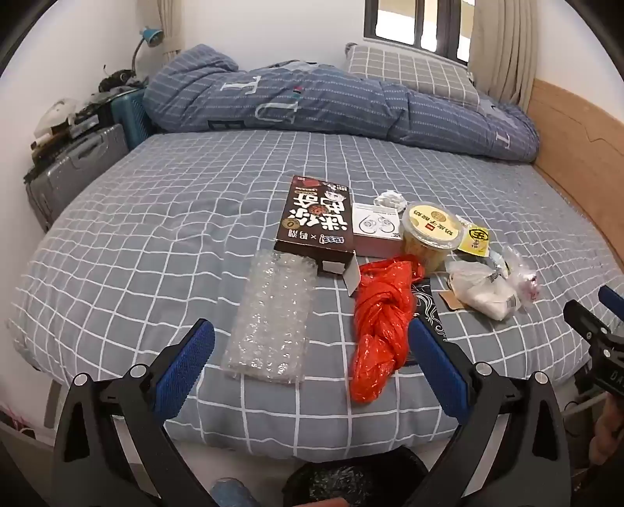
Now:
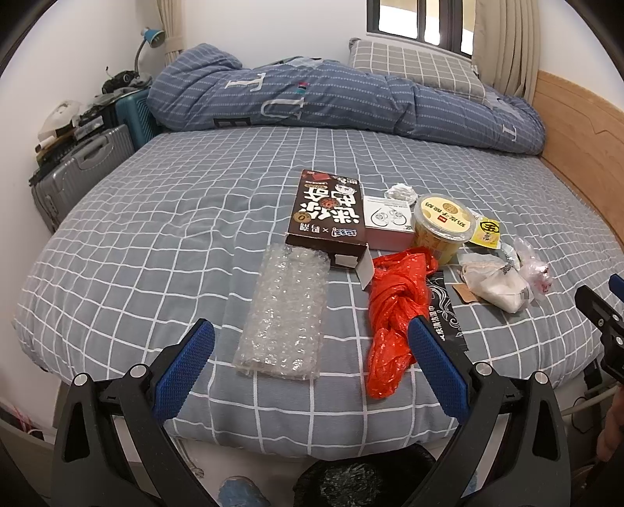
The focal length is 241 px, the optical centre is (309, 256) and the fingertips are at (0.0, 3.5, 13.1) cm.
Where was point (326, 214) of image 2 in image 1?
[314, 221]
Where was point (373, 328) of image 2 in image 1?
[358, 334]
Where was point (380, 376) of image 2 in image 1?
[363, 381]
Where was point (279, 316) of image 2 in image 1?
[265, 321]
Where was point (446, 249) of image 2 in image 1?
[434, 257]
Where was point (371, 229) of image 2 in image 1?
[359, 236]
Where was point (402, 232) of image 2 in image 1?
[390, 239]
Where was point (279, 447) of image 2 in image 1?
[267, 449]
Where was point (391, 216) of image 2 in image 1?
[380, 223]
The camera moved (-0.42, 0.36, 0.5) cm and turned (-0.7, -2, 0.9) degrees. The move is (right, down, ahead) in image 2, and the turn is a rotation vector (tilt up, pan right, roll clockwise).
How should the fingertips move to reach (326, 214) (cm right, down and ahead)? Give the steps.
Same point in image 1: (314, 221)
Lens distortion: small
With the camera's turn undone = (314, 221) rotated by (0.7, 2, -0.9) degrees = (322, 218)
Parallax in x = 322 - 326 = -4 px, too small to triangulate
Depth ~ 28.7 cm
Right of the camera = (x - centre x) * depth / focal length = (326 - 309) * 28.7 / 241 = 2.0 cm
Down from the camera = (y - centre y) * depth / focal length = (214 - 256) * 28.7 / 241 = -5.0 cm
From the fingertips = (right, down, depth) - fingertips = (2.0, -5.0, 28.7) - (0.0, 3.5, 13.1) = (2.0, -8.5, 15.6) cm
Between the fingers? no
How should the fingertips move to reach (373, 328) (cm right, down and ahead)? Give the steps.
Same point in image 1: (358, 334)
Lens distortion: small
With the camera's turn undone = (358, 334) rotated by (0.7, 2, -0.9) degrees = (368, 331)
Parallax in x = 368 - 373 = -5 px, too small to triangulate
Depth ~ 20.2 cm
Right of the camera ~ 5.6 cm
Down from the camera ~ 6.5 cm
From the fingertips = (right, down, depth) - fingertips = (5.6, 6.5, 20.2) - (0.0, 3.5, 13.1) = (5.6, 3.0, 7.1) cm
Between the fingers? no
